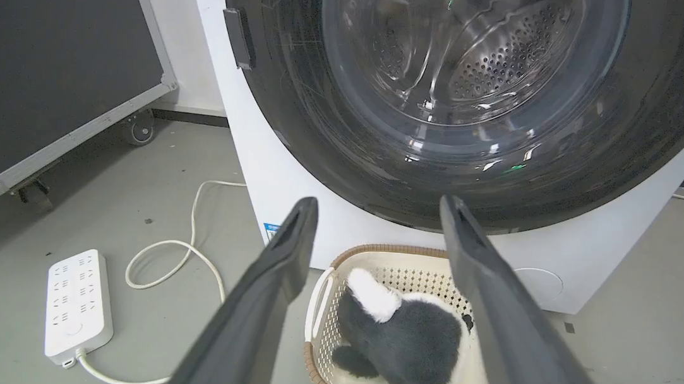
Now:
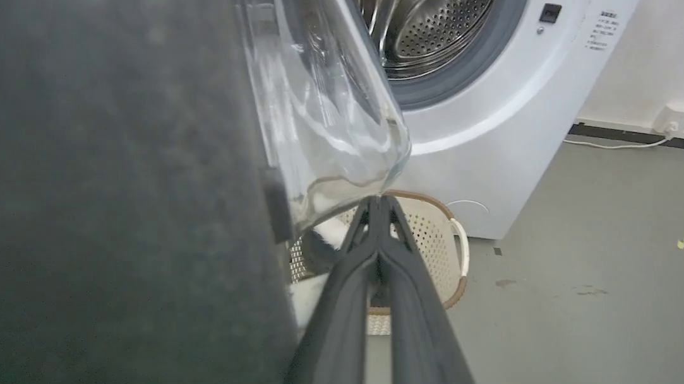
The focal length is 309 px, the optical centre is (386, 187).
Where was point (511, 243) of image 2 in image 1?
[585, 319]
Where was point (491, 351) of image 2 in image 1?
out of view
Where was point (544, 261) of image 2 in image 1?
[628, 345]
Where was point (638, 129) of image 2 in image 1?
out of view
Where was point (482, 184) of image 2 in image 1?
[555, 251]
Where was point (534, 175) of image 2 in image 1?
[622, 244]
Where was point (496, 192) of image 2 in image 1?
[572, 261]
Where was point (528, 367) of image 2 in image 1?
out of view
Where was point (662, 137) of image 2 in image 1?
out of view
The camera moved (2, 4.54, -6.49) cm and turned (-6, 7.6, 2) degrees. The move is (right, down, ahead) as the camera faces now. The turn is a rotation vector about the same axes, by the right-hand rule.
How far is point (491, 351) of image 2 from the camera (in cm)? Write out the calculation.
Match in image 1: out of view, so can't triangulate
Depth by eye ~ 54.5 cm
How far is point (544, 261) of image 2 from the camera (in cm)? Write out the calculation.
Match in image 1: (628, 345)
Lens distortion: too large to triangulate
Depth by eye ~ 69.7 cm
